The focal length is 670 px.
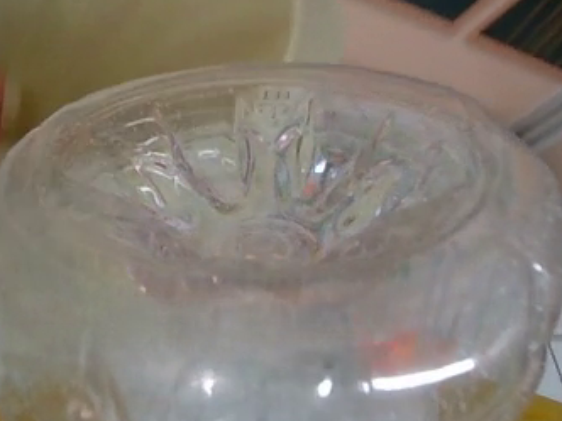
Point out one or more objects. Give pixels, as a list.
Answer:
- clear bottle (263,301)

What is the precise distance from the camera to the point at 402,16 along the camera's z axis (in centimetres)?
71.6

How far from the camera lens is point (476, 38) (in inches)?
30.47

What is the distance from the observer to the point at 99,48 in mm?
338

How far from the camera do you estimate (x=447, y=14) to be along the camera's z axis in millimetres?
728

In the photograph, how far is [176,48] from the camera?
11.24 inches

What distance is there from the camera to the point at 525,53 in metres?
0.821

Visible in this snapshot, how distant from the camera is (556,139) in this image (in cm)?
94.8
